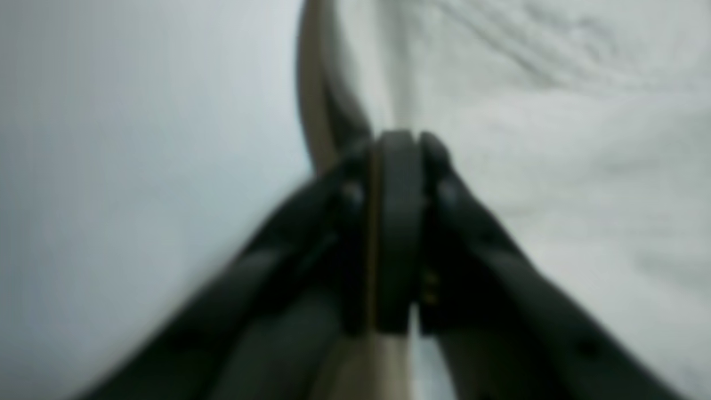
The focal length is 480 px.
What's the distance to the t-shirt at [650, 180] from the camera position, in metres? 0.147 m
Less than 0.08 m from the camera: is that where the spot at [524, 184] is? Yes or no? no
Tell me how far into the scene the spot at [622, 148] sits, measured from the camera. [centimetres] 14.5 cm
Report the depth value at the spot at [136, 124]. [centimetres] 11.8 cm
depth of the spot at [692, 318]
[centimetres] 14.7 cm
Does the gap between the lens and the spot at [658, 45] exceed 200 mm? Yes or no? no
